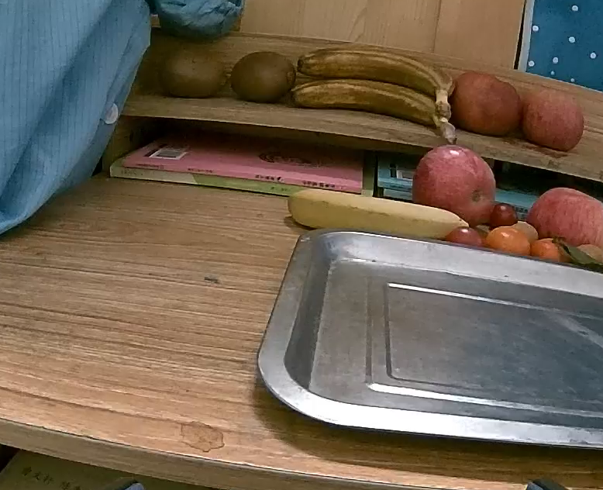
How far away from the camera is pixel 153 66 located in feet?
1.763

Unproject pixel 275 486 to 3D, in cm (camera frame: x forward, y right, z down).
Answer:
(17.8, -0.9, 7.8)

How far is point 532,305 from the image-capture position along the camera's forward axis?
0.321 metres

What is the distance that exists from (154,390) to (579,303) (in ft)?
0.848

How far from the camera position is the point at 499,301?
1.051 ft

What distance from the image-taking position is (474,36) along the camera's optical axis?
1.861 ft

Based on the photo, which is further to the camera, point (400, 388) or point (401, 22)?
point (401, 22)

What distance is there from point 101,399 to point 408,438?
0.114 m

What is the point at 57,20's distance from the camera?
35.4 centimetres

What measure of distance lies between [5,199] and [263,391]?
23.8 centimetres

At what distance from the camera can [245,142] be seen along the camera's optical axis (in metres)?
0.582

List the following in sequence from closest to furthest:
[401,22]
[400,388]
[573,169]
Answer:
[400,388] → [573,169] → [401,22]

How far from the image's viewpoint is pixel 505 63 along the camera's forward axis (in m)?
0.574

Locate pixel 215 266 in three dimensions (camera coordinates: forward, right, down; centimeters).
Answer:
(33.5, -5.0, 1.2)

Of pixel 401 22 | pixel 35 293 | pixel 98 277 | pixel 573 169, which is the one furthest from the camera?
pixel 401 22

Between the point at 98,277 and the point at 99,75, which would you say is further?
the point at 99,75

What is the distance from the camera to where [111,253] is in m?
0.339

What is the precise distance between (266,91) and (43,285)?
1.014 feet

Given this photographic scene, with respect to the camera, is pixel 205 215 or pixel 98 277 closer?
pixel 98 277

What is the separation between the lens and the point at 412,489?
0.175 m

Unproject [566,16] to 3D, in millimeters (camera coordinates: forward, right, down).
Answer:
(551, 279, -259)

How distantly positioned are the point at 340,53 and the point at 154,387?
0.408 metres

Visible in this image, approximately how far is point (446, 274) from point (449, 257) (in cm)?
1.3
